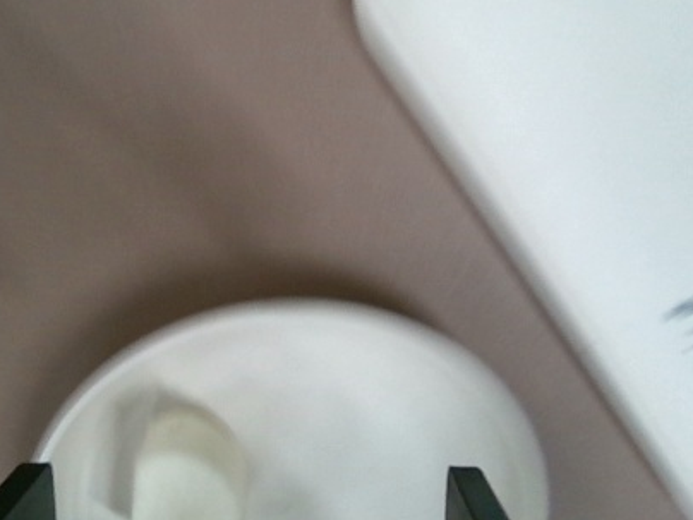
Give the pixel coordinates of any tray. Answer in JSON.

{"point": [613, 93]}

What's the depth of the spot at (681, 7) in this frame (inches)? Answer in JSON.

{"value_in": 9.0}

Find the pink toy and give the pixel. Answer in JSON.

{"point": null}

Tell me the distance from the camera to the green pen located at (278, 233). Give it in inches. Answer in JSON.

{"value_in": null}

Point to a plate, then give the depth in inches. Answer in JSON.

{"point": [357, 419], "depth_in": 10.3}

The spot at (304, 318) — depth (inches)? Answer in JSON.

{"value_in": 9.3}

